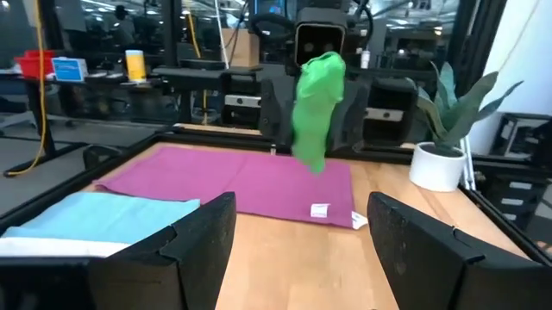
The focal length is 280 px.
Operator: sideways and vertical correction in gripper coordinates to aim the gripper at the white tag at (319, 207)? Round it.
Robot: right 5cm, down 17cm
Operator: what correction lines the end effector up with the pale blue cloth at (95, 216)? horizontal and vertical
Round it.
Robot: left 29cm, down 17cm
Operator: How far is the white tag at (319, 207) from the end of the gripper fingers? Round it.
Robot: 35cm
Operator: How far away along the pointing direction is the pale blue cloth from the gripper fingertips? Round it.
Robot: 26cm
